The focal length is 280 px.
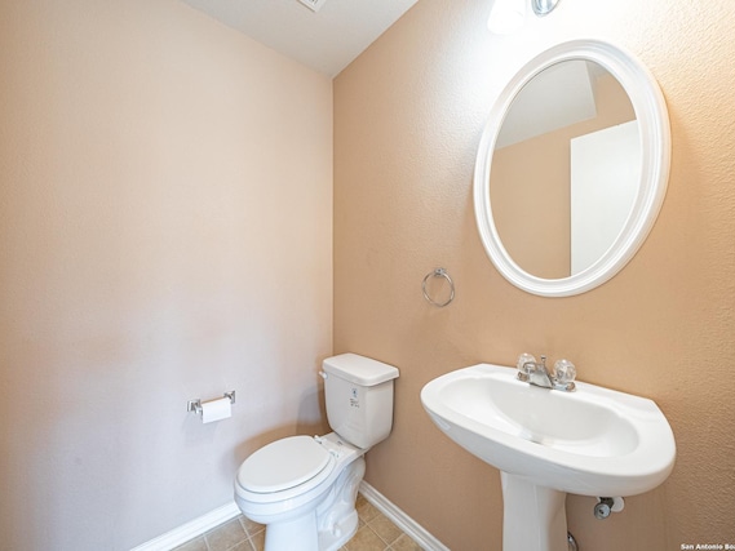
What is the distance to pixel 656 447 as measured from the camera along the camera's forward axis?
535 millimetres

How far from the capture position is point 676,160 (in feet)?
2.29

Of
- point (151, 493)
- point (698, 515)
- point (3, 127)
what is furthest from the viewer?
point (151, 493)

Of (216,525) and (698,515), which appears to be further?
(216,525)

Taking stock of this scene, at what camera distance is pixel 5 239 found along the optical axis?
3.51 feet

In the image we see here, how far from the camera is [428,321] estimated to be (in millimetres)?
1274

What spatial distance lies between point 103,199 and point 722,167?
6.60 ft

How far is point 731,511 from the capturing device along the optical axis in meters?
0.62

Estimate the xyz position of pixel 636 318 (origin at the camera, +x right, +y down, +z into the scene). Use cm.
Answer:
(74, 12, 75)

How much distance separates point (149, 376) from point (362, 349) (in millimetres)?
997

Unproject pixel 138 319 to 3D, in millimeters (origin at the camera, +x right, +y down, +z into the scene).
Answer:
(-995, 194, 1284)

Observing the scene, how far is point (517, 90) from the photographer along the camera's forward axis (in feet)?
3.21

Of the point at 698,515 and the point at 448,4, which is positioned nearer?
the point at 698,515

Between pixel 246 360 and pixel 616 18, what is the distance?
196 centimetres

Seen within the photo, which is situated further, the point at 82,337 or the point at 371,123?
the point at 371,123

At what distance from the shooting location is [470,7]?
43.6 inches

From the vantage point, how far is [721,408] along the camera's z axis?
64cm

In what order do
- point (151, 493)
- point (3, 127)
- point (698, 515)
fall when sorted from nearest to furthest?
point (698, 515) → point (3, 127) → point (151, 493)

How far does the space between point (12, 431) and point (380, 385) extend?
1375 millimetres

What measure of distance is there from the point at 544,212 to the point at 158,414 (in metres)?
1.80

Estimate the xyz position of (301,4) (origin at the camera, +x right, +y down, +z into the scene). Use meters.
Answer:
(-0.30, -1.28, 1.35)

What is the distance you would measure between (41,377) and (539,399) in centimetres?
177

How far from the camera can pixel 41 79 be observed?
112 cm
